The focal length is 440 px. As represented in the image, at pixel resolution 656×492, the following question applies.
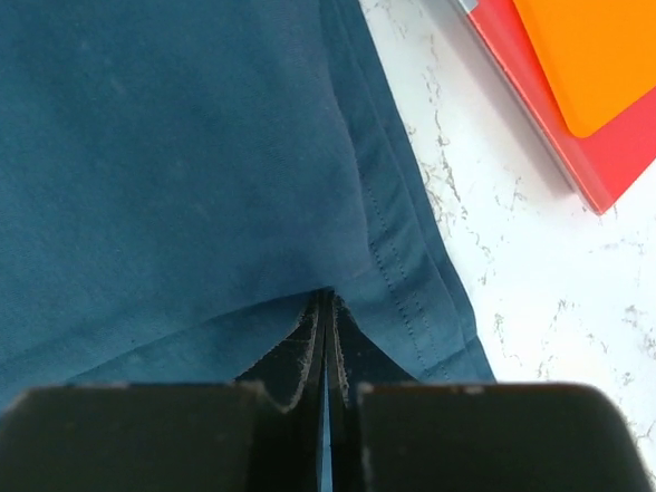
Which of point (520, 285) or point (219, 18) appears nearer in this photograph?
point (219, 18)

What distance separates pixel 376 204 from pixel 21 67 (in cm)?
10.9

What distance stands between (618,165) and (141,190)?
160mm

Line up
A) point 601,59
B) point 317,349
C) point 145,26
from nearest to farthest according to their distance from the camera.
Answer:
point 317,349, point 145,26, point 601,59

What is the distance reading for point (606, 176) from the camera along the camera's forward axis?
0.15 meters

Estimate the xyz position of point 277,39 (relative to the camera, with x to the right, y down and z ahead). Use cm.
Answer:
(-1.5, -6.0, 12.5)

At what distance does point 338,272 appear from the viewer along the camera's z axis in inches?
5.69

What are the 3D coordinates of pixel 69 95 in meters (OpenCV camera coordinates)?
(-0.071, -0.041, 0.119)

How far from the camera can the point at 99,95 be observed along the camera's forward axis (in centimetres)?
12.0

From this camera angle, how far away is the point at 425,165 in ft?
0.51

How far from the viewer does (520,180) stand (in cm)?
16.6

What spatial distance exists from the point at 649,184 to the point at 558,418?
0.20 metres

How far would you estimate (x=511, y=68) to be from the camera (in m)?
0.14

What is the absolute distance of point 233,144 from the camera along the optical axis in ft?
0.43

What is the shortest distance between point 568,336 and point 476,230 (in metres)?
0.07

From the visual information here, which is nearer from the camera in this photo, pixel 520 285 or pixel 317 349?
pixel 317 349

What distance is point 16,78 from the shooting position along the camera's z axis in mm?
115

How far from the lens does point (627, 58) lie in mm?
143

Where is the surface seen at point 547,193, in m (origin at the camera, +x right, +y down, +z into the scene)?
(0.087, -0.021, 0.171)

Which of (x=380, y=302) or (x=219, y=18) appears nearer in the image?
(x=219, y=18)

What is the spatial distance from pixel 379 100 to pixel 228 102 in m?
0.05

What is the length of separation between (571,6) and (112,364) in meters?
0.18

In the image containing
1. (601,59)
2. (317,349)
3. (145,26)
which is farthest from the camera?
(601,59)
